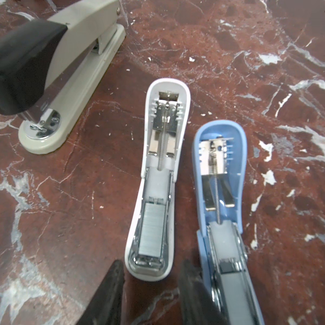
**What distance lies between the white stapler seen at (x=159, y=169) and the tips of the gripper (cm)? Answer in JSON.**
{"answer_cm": 5.4}

